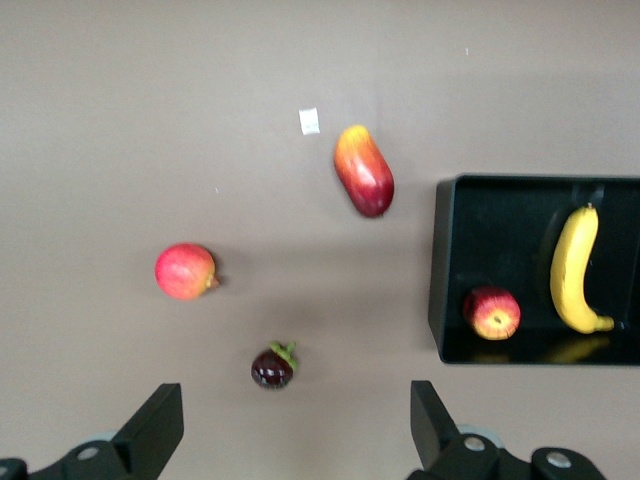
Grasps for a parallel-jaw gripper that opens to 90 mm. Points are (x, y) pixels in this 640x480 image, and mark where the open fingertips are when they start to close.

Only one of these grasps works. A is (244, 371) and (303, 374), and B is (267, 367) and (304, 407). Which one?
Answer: A

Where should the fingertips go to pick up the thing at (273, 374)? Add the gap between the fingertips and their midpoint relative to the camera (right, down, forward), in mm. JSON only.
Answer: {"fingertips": [[247, 358], [301, 371]], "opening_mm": 82, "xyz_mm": [-72, 178, 574]}

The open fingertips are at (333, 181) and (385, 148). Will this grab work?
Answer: Yes

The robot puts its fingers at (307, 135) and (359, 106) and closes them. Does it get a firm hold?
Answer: No

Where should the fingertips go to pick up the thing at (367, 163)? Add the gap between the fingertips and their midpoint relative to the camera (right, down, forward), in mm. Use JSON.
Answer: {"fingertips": [[336, 188], [391, 157]], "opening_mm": 83, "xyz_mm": [54, -94, 516]}

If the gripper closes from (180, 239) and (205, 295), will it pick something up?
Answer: Yes

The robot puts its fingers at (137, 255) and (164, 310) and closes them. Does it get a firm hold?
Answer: No

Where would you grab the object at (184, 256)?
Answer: [[165, 244], [208, 294]]

